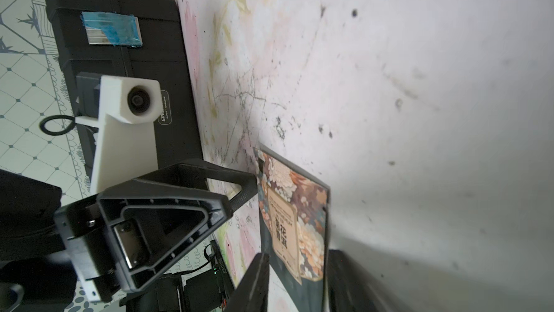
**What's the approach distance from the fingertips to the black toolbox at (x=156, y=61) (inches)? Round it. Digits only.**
13

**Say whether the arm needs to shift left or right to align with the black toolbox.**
left

